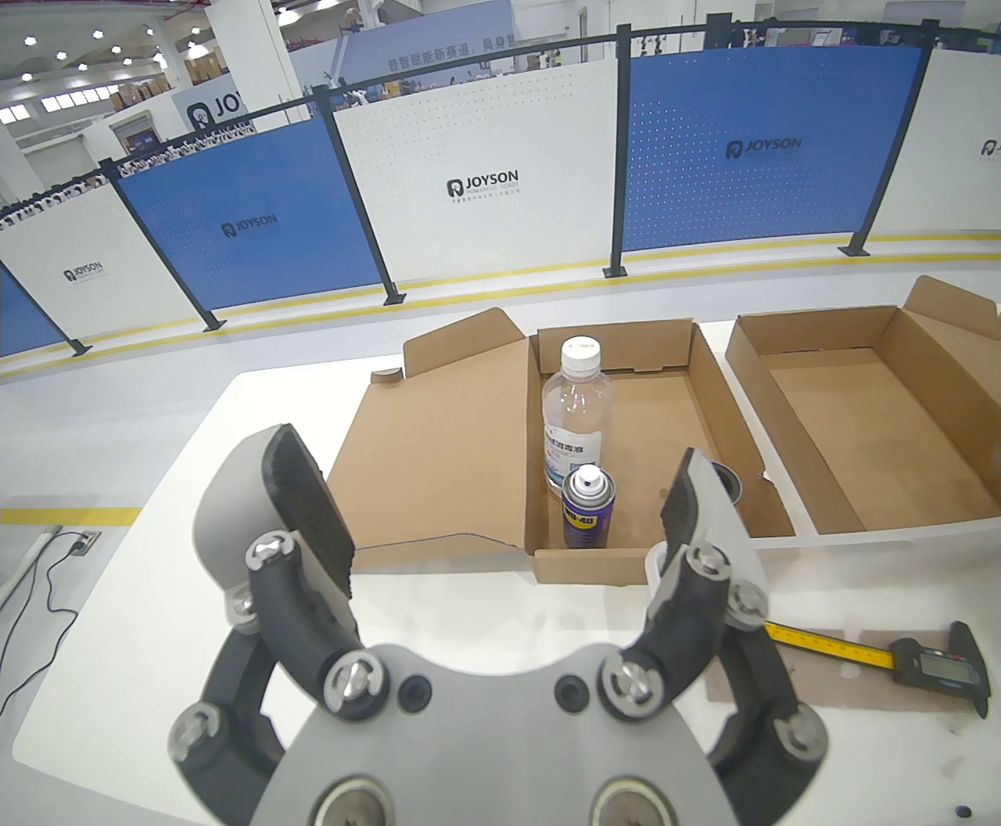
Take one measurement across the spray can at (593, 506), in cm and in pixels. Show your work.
Actual size ~ 4.1 cm
Edge pixels: (562, 506), (613, 506)
Size in the image = 613 - 562 = 51 px
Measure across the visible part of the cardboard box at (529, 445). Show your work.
Actual size ~ 48.6 cm
Edge pixels: (347, 435), (761, 459)
Size in the image = sqrt((761 - 347)**2 + (459 - 435)**2) = 415 px
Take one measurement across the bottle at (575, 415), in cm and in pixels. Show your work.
Actual size ~ 5.7 cm
Edge pixels: (543, 415), (611, 415)
Size in the image = 611 - 543 = 68 px
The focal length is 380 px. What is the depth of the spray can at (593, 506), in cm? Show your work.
Distance from the camera = focal length * actual size / size in the image = 380 * 4.1 / 51 = 30.5 cm
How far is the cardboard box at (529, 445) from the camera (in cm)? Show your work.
Distance from the camera = focal length * actual size / size in the image = 380 * 48.6 / 415 = 44.5 cm
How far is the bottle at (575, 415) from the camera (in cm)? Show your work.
Distance from the camera = focal length * actual size / size in the image = 380 * 5.7 / 68 = 31.9 cm
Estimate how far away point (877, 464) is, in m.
0.38
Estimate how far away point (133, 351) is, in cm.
268.1
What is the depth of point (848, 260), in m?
2.06
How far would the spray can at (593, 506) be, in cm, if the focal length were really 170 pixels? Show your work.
Distance from the camera = focal length * actual size / size in the image = 170 * 4.1 / 51 = 13.7 cm
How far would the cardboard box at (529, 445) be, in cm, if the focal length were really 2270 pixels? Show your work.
Distance from the camera = focal length * actual size / size in the image = 2270 * 48.6 / 415 = 265.8 cm
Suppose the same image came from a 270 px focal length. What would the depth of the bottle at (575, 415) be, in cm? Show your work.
Distance from the camera = focal length * actual size / size in the image = 270 * 5.7 / 68 = 22.6 cm
